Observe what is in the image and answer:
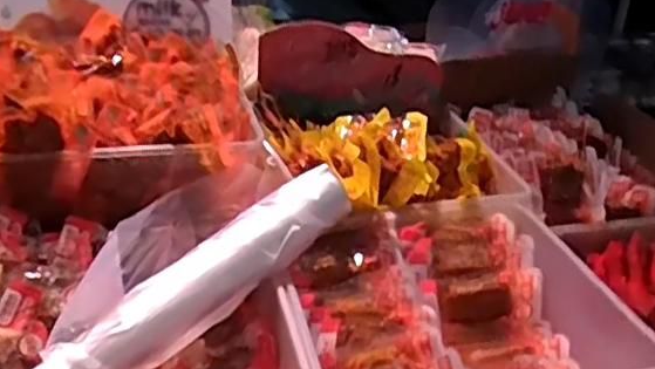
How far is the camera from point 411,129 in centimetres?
89.8

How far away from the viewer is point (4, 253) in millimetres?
677

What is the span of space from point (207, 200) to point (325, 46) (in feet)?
1.135

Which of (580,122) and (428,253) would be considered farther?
(580,122)

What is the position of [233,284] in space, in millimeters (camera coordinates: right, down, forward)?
(-83, 88, 674)

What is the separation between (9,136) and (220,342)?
276 millimetres

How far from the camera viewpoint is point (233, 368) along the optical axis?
0.686 meters

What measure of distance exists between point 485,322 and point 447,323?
3.9cm

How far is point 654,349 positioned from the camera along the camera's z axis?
61.7 cm

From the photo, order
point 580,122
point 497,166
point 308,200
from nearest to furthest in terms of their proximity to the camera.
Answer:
point 308,200, point 497,166, point 580,122

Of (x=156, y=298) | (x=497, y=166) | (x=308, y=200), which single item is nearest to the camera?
(x=156, y=298)

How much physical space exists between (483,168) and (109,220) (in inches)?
18.33

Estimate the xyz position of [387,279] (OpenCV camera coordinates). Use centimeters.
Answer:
(6.0, 9.6, 76.7)

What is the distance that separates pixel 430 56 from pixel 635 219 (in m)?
0.364

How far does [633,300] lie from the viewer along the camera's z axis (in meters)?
0.861

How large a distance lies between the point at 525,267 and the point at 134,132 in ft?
1.392

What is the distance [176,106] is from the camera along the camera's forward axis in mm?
787

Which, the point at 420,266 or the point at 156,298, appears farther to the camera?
the point at 420,266

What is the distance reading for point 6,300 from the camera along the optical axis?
0.630 m

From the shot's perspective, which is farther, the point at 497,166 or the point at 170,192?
the point at 497,166

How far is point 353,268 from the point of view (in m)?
0.781

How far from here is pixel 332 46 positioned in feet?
3.360

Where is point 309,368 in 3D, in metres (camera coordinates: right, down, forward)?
(-0.014, 0.143, 0.592)
